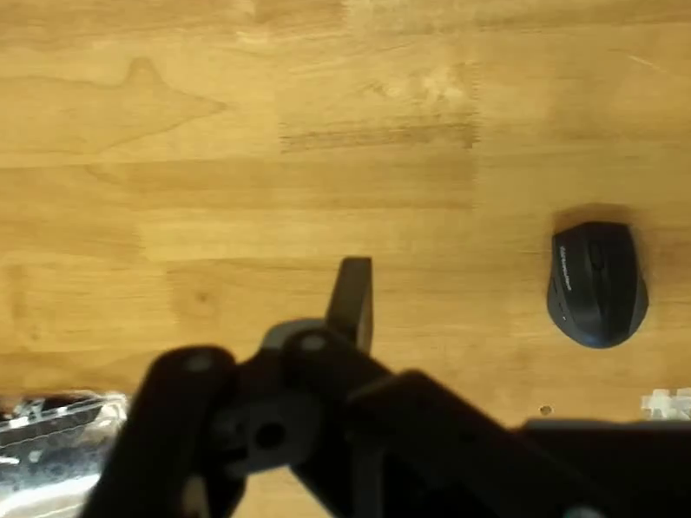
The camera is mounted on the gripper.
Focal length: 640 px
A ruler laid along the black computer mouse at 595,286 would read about 4 inches.
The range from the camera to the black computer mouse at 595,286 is 17 inches.
